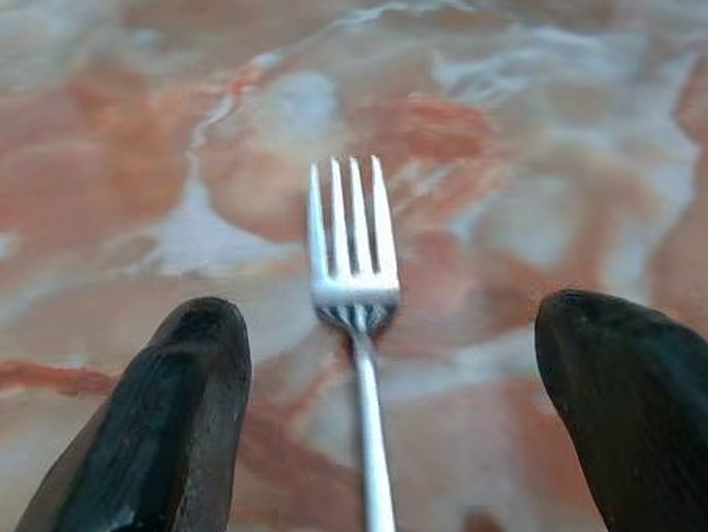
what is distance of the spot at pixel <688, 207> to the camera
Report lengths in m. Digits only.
0.194
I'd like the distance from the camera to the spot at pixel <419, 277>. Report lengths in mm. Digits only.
171
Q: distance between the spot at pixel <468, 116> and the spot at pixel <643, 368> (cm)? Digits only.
16.7
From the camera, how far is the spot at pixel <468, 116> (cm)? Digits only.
22.9
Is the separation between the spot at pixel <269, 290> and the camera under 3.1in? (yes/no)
no
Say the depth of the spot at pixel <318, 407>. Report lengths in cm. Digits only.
14.2
